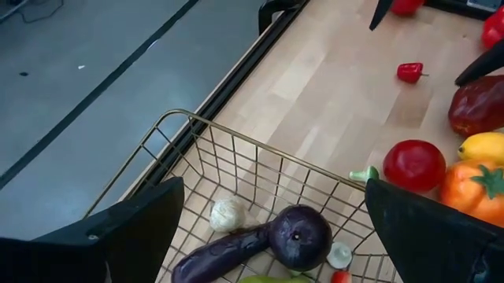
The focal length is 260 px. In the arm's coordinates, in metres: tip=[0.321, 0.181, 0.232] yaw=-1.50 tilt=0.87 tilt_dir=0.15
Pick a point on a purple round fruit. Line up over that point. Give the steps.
Purple round fruit: at (300, 229)
Where the gripper would land: (280, 246)
Gap right in the image ≈ 0.021 m
Gap up in the image ≈ 0.017 m
Image right, in the arm's axes = (cos(yaw), sin(yaw)) = (cos(-1.50), sin(-1.50)) = (0.071, -0.997)
Image up, in the arm's axes = (-sin(yaw), cos(yaw)) = (0.997, 0.071)
Move = gap right * image right + gap up * image up = 0.021 * (0.071, -0.997) + 0.017 * (0.997, 0.071) = (0.018, -0.020) m
Target = tip + move = (0.321, 0.181) + (0.018, -0.020) = (0.339, 0.161) m
Distance to move = sqrt(0.018^2 + (-0.020)^2) = 0.027 m
Lined up already (within 0.02 m)? 0.027 >= 0.02, so no
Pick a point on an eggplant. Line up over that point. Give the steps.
Eggplant: at (214, 259)
Where the gripper would land: (280, 246)
Gap right in the image ≈ -0.076 m
Gap up in the image ≈ -0.009 m
Image right, in the arm's axes = (cos(yaw), sin(yaw)) = (cos(-1.50), sin(-1.50)) = (0.071, -0.997)
Image up, in the arm's axes = (-sin(yaw), cos(yaw)) = (0.997, 0.071)
Move = gap right * image right + gap up * image up = -0.076 * (0.071, -0.997) + (-0.009) * (0.997, 0.071) = (-0.014, 0.075) m
Target = tip + move = (0.321, 0.181) + (-0.014, 0.075) = (0.307, 0.256) m
Distance to move = sqrt((-0.014)^2 + 0.075^2) = 0.076 m
Lined up already (within 0.02 m)? 0.076 >= 0.02, so no
